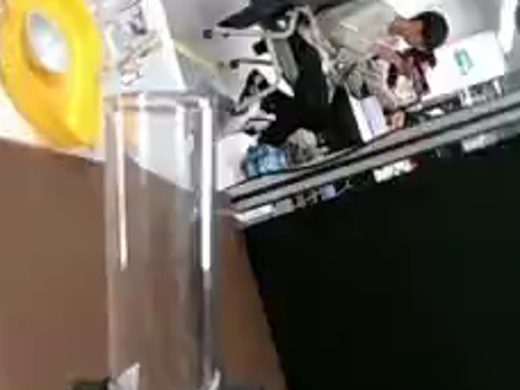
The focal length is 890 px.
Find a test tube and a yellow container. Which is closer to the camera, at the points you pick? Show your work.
Test tube: at (158, 131), depth ≈ 13.4 cm
Yellow container: at (42, 21), depth ≈ 85.3 cm
Depths: 13.4 < 85.3
Closer: test tube
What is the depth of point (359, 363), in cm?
134.0
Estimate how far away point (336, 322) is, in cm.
135.8
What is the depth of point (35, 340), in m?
0.691
